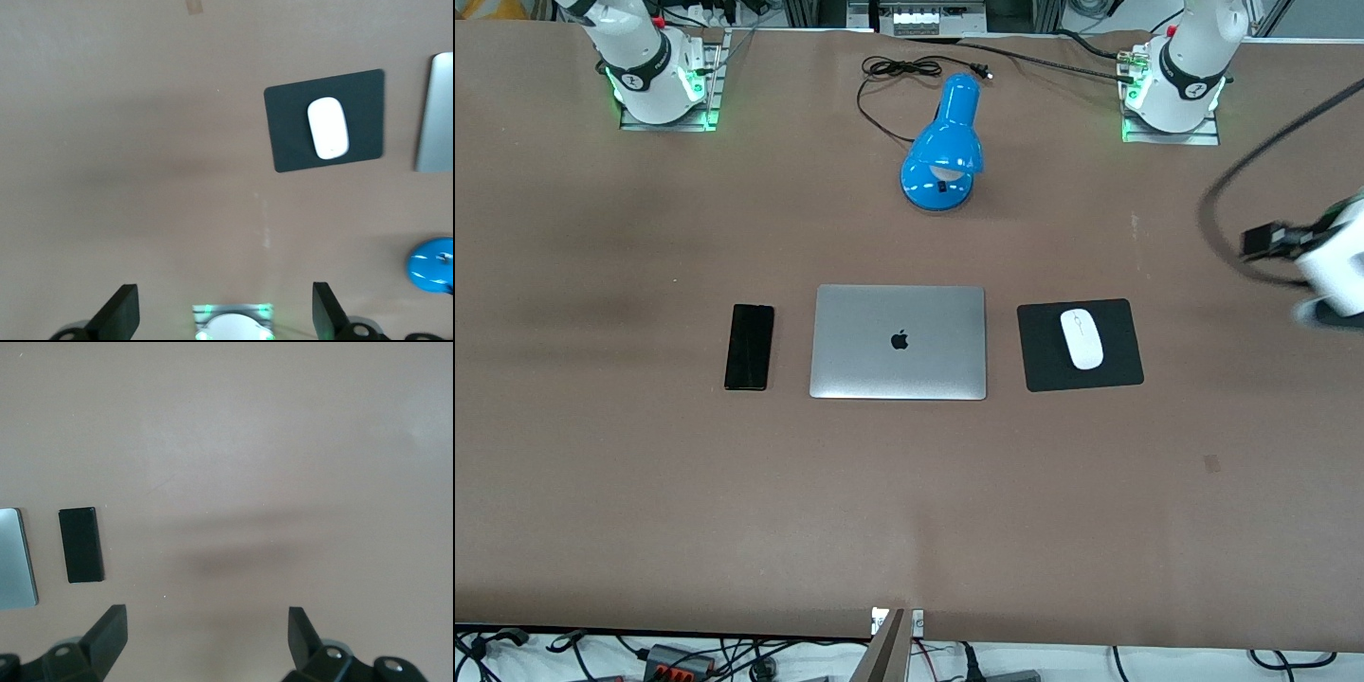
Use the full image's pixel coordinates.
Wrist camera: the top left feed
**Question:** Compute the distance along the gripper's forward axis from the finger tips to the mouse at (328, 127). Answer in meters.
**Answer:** 0.372

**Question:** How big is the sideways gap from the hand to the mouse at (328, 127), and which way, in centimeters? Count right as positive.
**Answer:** 15.6

